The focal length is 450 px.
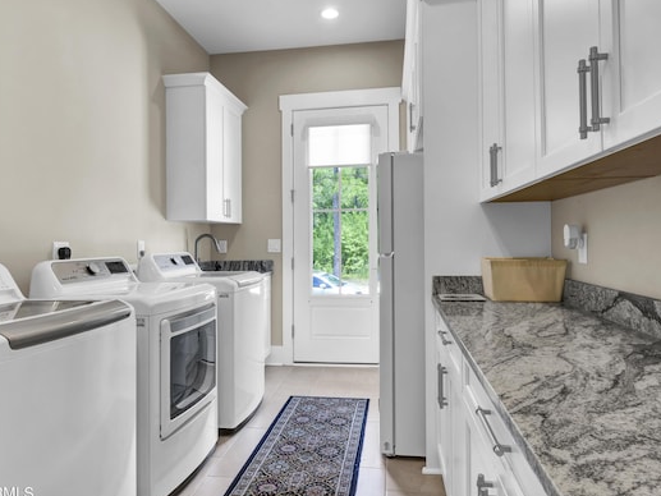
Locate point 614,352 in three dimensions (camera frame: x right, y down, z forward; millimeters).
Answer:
(694, 255, 1097)

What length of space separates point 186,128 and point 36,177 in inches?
54.1

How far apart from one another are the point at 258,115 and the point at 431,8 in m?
2.29

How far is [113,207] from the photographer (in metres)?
2.65

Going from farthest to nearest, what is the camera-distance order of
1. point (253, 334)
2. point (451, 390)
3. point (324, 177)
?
point (324, 177) > point (253, 334) > point (451, 390)

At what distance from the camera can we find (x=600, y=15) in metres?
0.90

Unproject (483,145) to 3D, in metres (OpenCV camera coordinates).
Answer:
(0.70, -0.47, 2.03)

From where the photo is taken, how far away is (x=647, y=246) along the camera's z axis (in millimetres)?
1306

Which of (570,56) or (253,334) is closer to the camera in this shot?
(570,56)

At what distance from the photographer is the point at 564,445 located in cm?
60

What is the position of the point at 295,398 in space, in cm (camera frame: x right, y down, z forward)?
(-25, 108, 321)

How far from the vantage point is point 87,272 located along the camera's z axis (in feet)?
7.36

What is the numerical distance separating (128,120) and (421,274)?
206cm

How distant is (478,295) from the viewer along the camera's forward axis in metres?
2.10

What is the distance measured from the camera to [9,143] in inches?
75.7

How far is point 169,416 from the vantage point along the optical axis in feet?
6.38

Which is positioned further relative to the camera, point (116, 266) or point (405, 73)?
point (405, 73)

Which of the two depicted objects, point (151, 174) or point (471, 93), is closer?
point (471, 93)

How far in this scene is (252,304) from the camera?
2879 millimetres

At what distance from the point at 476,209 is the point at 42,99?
84.0 inches

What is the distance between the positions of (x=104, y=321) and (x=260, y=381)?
171 cm

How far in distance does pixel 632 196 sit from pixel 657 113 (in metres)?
0.79

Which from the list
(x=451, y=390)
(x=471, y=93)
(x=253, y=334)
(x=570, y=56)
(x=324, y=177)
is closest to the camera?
(x=570, y=56)
